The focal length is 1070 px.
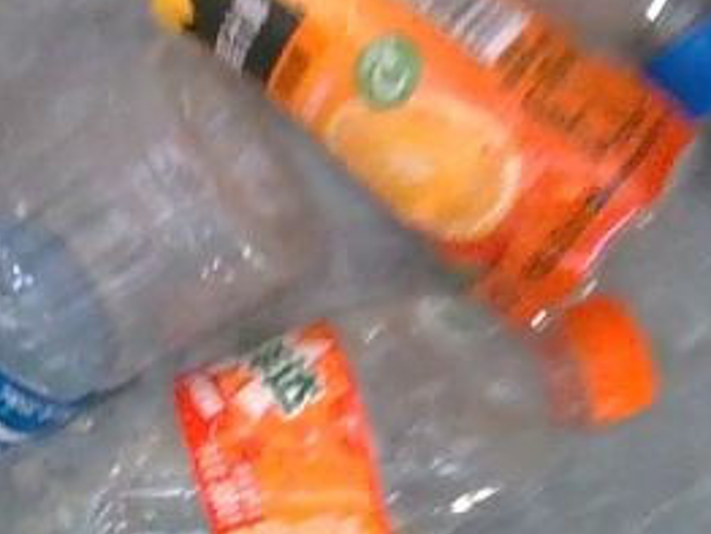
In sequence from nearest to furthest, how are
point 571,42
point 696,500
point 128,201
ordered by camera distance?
1. point 128,201
2. point 571,42
3. point 696,500

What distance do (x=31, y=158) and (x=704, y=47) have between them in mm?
157

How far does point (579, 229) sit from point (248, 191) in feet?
0.24

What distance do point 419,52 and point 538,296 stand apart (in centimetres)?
6.1

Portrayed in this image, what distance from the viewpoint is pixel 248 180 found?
9.66 inches

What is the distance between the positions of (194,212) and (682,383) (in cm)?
14.4

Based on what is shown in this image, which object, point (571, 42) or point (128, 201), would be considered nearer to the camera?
point (128, 201)

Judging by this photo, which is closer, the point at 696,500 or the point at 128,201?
the point at 128,201

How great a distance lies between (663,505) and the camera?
29.6 cm

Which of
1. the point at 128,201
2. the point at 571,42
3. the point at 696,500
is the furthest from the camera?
the point at 696,500

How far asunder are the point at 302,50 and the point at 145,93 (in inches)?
1.54

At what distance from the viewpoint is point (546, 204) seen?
0.773 ft

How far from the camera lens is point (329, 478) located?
0.25 meters

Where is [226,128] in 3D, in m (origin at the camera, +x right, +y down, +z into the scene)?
(-0.030, -0.032, 0.247)

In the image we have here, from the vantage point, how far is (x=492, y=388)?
0.26 metres

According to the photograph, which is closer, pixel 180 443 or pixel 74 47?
pixel 180 443

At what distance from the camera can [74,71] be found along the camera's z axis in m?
0.30

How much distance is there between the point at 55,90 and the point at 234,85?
6.9cm

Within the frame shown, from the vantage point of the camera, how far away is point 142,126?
0.747 ft

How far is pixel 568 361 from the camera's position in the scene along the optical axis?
0.871 feet

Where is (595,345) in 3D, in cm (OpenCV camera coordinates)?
(5.7, 1.8, 26.5)

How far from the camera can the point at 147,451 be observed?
249 mm

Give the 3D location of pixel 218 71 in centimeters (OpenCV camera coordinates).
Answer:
(-3.4, -4.9, 26.0)
